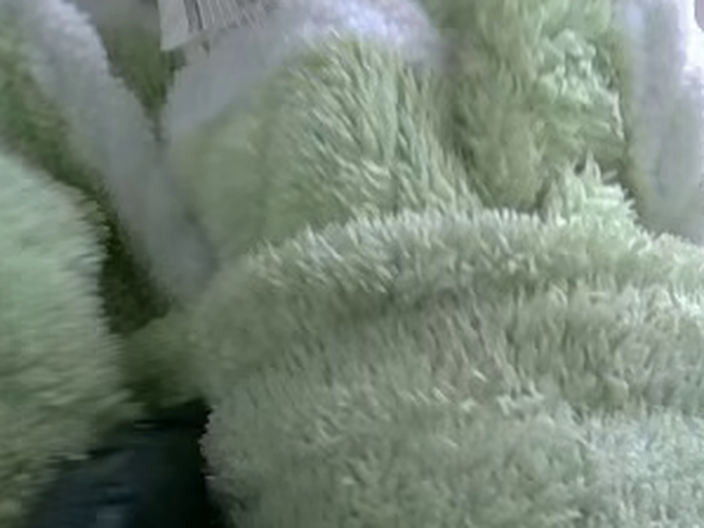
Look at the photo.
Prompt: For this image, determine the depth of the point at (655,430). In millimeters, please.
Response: Estimated at 75 millimeters.

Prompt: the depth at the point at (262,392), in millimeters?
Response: Around 82 millimeters.

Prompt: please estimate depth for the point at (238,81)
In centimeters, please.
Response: About 10.6 centimeters.

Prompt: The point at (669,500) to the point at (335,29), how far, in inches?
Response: Just about 2.4 inches.

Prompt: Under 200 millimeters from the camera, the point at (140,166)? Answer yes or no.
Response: Yes.

